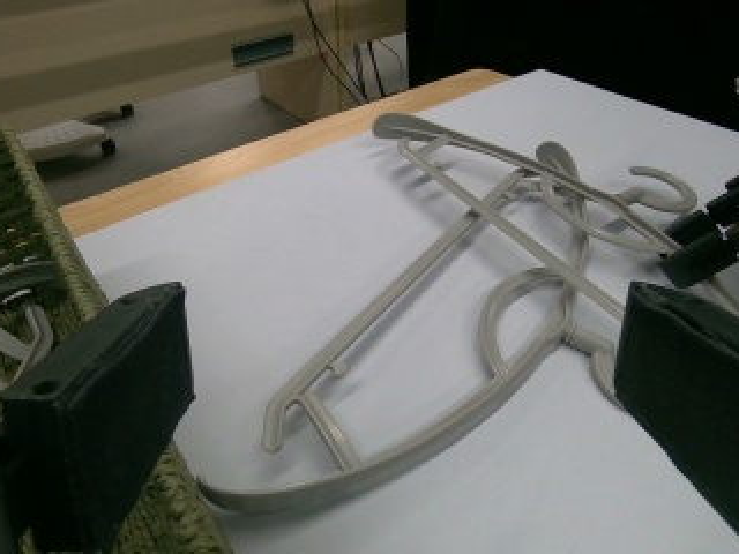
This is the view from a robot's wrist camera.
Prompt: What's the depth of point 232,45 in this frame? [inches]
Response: Point 232,45 sits about 57 inches away.

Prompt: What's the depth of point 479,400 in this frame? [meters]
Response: Estimated at 0.28 meters.

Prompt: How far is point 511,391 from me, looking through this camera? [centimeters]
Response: Estimated at 29 centimeters.

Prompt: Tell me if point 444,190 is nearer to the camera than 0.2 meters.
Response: No.

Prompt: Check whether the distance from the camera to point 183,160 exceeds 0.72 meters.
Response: Yes.

